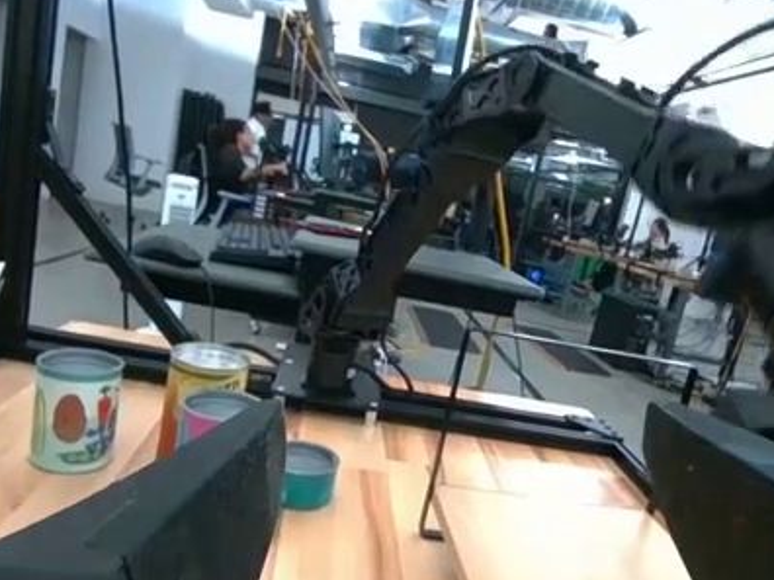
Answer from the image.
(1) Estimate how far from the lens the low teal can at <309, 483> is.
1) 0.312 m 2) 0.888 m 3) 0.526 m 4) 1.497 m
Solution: 3) 0.526 m
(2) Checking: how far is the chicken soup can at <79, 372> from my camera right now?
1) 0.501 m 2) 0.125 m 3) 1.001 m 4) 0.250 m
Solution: 1) 0.501 m
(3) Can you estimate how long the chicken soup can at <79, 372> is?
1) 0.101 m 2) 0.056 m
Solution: 1) 0.101 m
